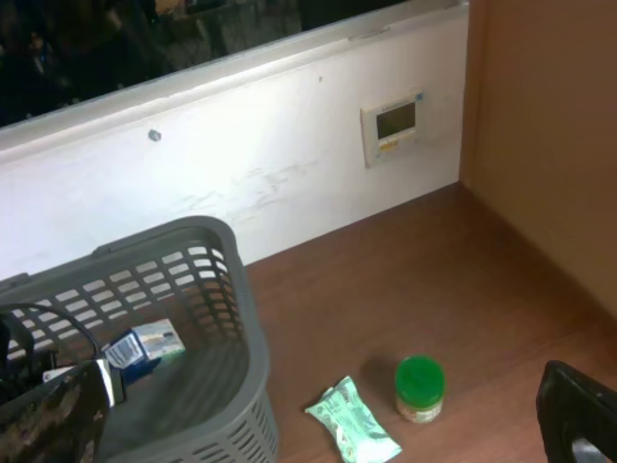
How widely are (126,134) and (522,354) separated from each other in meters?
0.689

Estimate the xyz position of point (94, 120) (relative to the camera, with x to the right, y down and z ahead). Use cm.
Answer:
(-30.3, -15.8, 60.1)

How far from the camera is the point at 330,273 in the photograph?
816 mm

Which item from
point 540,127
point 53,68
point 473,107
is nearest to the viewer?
point 53,68

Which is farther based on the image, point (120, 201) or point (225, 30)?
point (120, 201)

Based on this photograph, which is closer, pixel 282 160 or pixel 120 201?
pixel 120 201

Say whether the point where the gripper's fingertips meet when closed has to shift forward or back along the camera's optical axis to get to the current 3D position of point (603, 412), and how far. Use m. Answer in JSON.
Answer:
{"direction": "back", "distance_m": 0.029}

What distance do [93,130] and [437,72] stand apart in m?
0.577

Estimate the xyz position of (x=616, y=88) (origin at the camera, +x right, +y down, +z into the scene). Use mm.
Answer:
(399, -186, 518)

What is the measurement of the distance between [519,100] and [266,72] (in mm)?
424

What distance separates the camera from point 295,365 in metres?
0.688

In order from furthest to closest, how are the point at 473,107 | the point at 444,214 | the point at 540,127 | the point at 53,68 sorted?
1. the point at 444,214
2. the point at 473,107
3. the point at 540,127
4. the point at 53,68

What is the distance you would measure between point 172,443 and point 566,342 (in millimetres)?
587

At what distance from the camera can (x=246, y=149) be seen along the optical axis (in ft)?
2.325

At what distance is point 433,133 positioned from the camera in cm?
82.4

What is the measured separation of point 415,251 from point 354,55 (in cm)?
38.1

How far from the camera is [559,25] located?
56.7 centimetres

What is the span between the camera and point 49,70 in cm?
59.5

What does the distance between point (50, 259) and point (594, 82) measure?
2.863 feet

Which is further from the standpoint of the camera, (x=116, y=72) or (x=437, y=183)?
(x=437, y=183)

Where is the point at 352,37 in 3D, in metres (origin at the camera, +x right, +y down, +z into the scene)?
(0.071, -0.305, 0.652)

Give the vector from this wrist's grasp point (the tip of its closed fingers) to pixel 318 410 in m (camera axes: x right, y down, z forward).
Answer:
(0.011, 0.225, 0.509)

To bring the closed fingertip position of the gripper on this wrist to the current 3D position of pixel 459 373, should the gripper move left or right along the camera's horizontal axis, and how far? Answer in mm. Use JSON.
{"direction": "right", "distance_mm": 229}

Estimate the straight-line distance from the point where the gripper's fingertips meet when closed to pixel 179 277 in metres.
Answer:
0.547

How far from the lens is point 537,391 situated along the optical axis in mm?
85

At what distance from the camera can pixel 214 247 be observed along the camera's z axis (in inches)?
22.00

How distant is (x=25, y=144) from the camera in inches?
23.32
